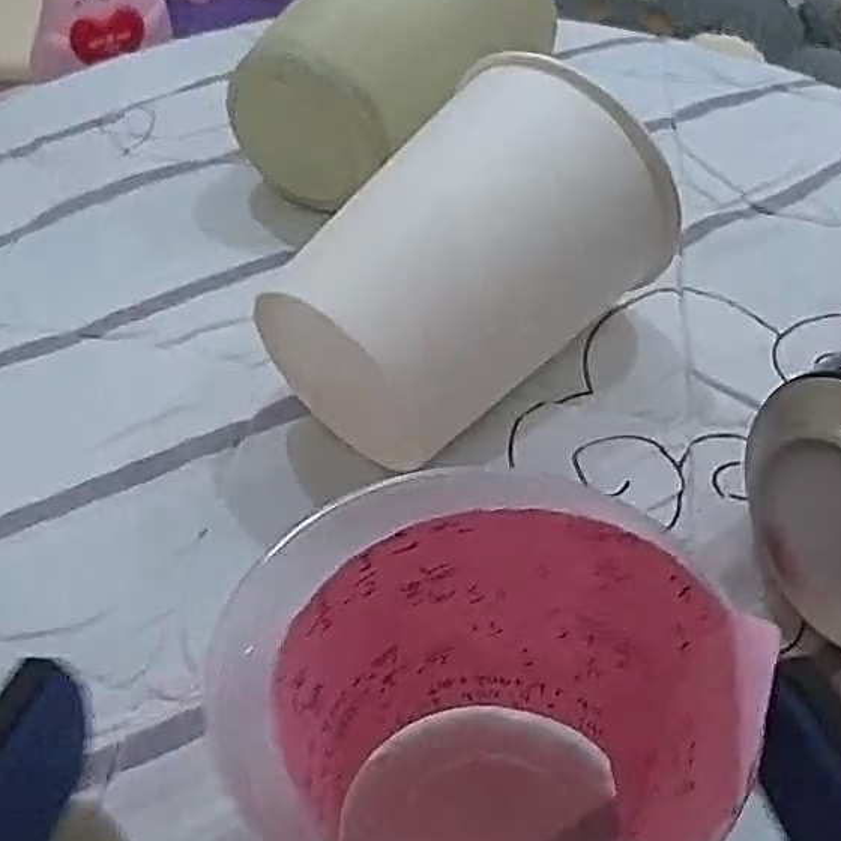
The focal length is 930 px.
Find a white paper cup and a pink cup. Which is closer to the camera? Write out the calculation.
White paper cup: at (526, 209), depth ≈ 19.8 cm
Pink cup: at (485, 703), depth ≈ 16.6 cm
Comparison: 16.6 < 19.8
Closer: pink cup
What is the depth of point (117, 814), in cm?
15.9
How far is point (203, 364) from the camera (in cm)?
24.5
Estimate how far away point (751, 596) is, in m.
0.19
